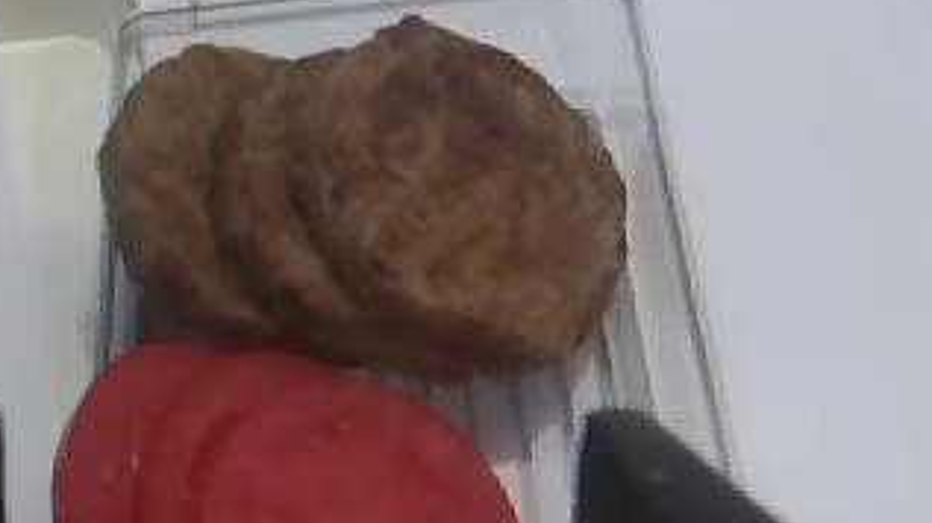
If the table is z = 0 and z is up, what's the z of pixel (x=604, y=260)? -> Its height is 2.5 cm.
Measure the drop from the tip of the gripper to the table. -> The drop is 20.8 cm.
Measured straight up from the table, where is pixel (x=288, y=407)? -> Its height is 4.4 cm.
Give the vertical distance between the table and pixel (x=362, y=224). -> It's 5.8 cm up.
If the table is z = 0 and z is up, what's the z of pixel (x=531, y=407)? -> It's 0.0 cm up.
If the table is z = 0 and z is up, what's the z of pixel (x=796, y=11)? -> Its height is 0.0 cm.
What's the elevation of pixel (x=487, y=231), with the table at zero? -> Its height is 3.9 cm.
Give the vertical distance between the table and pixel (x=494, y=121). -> Its height is 3.6 cm.
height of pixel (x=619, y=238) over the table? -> It's 2.1 cm up.
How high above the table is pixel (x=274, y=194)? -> It's 5.5 cm up.
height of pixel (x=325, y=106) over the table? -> It's 6.0 cm up.
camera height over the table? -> The camera is at 32.4 cm.
